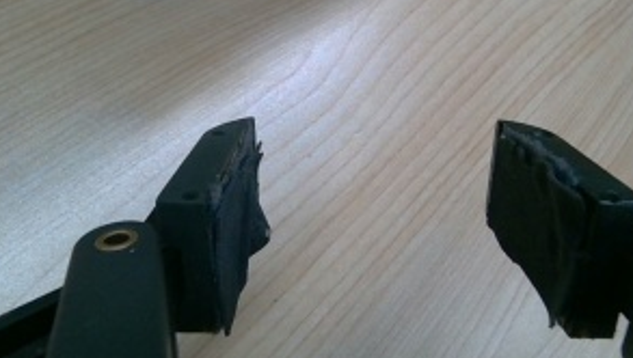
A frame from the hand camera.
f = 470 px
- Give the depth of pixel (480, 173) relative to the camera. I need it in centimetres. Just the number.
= 18.2
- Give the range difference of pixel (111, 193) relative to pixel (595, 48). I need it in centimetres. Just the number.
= -7.6
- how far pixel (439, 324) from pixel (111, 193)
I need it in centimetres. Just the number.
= 11.5
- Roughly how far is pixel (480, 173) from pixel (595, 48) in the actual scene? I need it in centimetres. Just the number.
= 10.1
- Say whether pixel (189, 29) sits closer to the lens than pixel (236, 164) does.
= nope
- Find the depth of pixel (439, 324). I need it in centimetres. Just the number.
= 16.1
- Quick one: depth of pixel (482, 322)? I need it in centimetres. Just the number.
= 16.6
